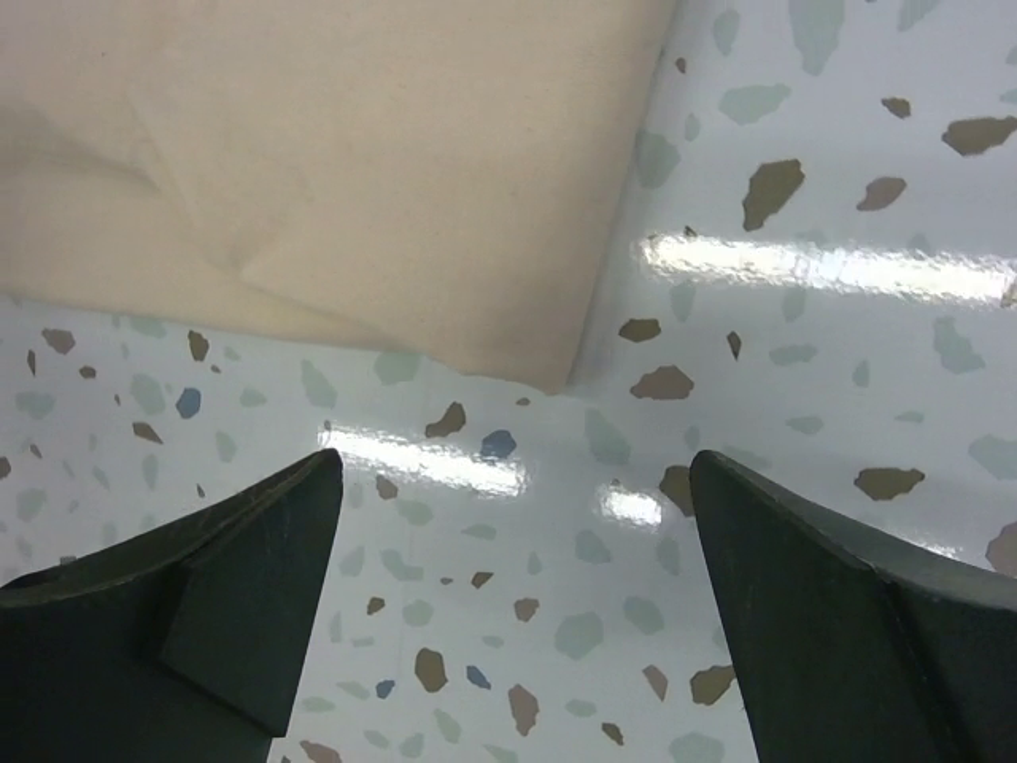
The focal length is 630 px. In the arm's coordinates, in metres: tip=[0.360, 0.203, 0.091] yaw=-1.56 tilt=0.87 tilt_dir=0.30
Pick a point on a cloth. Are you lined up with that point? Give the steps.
Cloth: at (358, 174)
Where the gripper would land if lowered straight down: (586, 430)
Offset right in the image ≈ -0.071 m
Offset up in the image ≈ 0.087 m
Image right, in the arm's axes = (cos(yaw), sin(yaw)) = (cos(-1.56), sin(-1.56)) = (0.011, -1.000)
Image up, in the arm's axes = (-sin(yaw), cos(yaw)) = (1.000, 0.011)
Move = offset right × image right + offset up × image up = -0.071 × (0.011, -1.000) + 0.087 × (1.000, 0.011) = (0.086, 0.072) m
New position = tip + move = (0.360, 0.203) + (0.086, 0.072) = (0.446, 0.275) m
Distance to move = √(0.086² + 0.072²) = 0.112 m
Lined up (within 0.02 m)? 0.112 ≥ 0.02, so no
